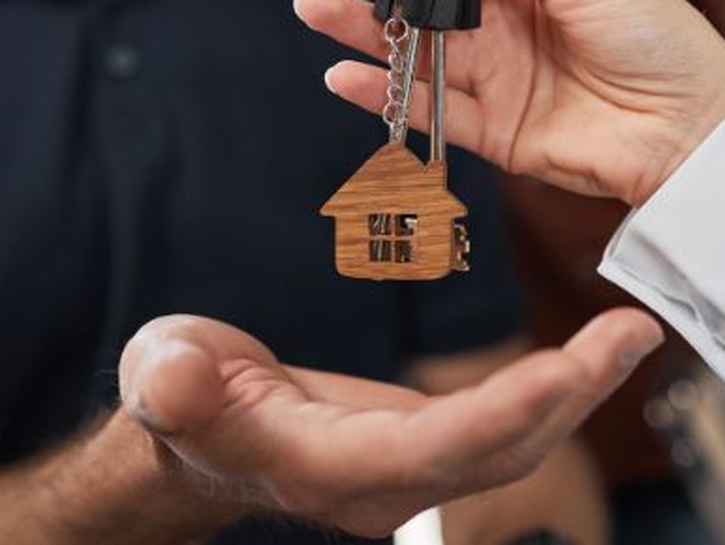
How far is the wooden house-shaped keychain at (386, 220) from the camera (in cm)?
48.2
